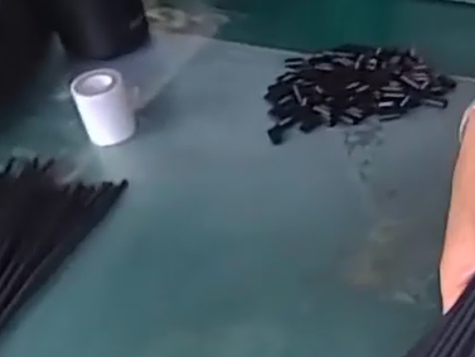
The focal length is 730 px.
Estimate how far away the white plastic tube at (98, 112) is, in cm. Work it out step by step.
Opposite edges: (90, 70), (120, 144)
True size ≈ 7.3 cm
Size in pixels = √((120 − 90)² + (144 − 70)²) = 80 px
Depth = focal length × true size ÷ size in pixels = 730 × 7.3 ÷ 80 = 66.6 cm
